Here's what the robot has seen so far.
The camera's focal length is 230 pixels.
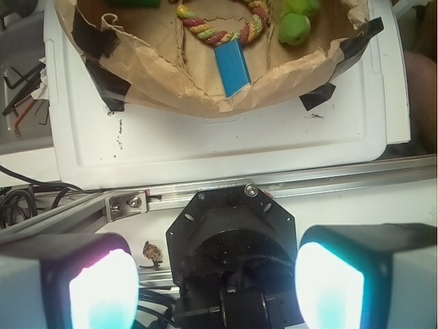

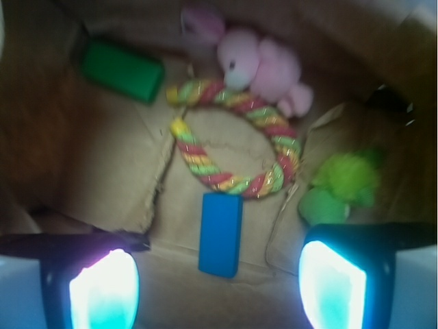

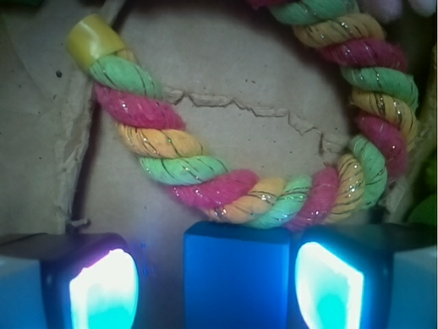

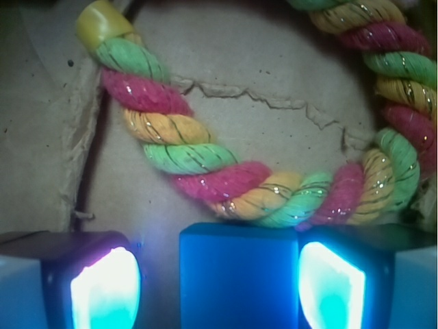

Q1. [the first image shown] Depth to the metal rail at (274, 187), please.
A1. 0.286 m, roughly.

